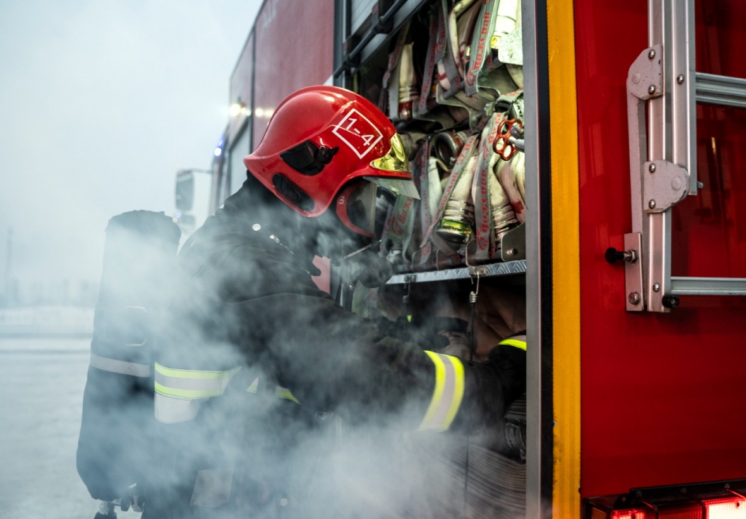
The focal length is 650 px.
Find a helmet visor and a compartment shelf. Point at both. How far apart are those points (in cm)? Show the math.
Helmet visor: at (395, 186), depth ≈ 130.1 cm
Compartment shelf: at (462, 273), depth ≈ 133.0 cm
Offset in the image plane ≈ 22.2 cm
Depth offset = 133.0 − 130.1 = 2.9 cm
Straight-line distance = √(offset in the image plane² + depth offset²) = √(22.2² + 2.9²) = 22.4 cm
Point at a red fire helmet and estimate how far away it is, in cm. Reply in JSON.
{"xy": [330, 152], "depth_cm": 125.8}
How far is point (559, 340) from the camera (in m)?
0.861
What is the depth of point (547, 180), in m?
0.880
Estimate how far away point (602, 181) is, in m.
0.880
